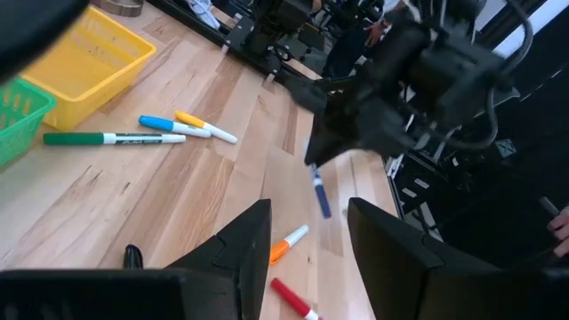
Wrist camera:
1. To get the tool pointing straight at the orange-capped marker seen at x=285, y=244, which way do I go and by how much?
1 cm to the left, 14 cm down
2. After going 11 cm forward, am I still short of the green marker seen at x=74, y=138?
Yes
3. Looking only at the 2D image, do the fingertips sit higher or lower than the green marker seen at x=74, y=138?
Lower
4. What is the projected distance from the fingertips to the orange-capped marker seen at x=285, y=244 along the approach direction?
Approx. 18 cm
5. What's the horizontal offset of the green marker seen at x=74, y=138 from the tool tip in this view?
21 cm to the left
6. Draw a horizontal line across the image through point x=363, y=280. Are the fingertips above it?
Yes
